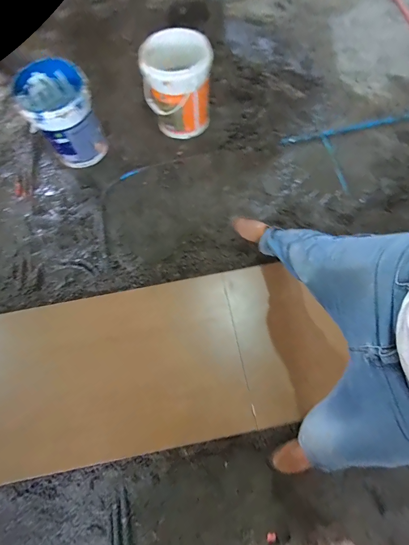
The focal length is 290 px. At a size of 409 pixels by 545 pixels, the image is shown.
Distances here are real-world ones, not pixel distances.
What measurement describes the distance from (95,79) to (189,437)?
1.75 metres

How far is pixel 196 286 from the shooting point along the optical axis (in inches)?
50.06

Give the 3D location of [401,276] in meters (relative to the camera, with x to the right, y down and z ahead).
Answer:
(0.332, 0.006, 0.488)

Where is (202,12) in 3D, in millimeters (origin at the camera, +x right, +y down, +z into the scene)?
(-11, -1381, 1536)

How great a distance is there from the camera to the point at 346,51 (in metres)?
1.68

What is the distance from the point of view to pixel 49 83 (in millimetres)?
1294

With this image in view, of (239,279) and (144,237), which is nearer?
(239,279)

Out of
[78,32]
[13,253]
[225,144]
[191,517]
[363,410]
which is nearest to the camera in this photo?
[363,410]

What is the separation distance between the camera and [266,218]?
136.2cm

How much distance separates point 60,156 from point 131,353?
3.363 ft

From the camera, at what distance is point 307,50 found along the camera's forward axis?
1670 millimetres

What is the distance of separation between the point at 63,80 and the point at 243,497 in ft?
6.07

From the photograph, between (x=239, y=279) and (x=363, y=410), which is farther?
(x=239, y=279)

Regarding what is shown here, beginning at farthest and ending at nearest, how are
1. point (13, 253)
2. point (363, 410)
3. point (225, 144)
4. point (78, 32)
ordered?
point (78, 32), point (225, 144), point (13, 253), point (363, 410)

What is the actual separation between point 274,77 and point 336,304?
1476mm

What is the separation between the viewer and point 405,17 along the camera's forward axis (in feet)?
5.62

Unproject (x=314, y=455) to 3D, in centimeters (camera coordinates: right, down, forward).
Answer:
(25.1, 41.7, 65.9)

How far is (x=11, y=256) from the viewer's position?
1.34 m

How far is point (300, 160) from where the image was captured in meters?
1.47

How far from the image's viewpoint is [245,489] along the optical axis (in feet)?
3.31

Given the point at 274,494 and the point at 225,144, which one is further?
the point at 225,144

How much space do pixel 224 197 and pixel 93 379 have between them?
1010mm

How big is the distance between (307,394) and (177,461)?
51.9cm
